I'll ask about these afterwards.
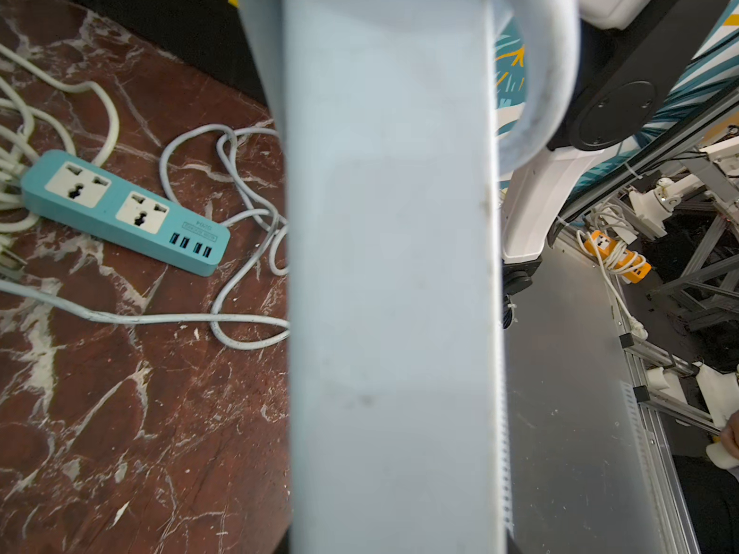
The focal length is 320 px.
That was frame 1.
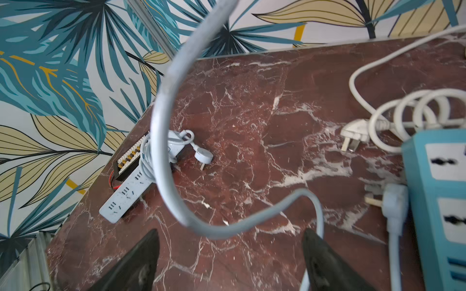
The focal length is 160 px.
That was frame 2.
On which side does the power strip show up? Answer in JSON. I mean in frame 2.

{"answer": "left"}

